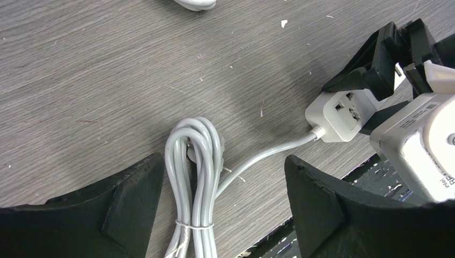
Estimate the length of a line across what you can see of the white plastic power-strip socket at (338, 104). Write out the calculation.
Actual span ~ 5.2 cm
Edge pixels: (326, 92), (361, 127)
Span in pixels = sqrt((361 - 326)**2 + (127 - 92)**2) = 49 px
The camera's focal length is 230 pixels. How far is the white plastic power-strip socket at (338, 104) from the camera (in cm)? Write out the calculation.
Distance from the camera = focal length * actual span / span in pixels = 230 * 5.2 / 49 = 24.4 cm
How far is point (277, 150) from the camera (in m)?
0.239
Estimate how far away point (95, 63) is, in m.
0.204
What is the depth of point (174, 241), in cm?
20.3
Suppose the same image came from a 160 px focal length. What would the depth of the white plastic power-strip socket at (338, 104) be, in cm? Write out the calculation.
Distance from the camera = focal length * actual span / span in pixels = 160 * 5.2 / 49 = 17.0 cm
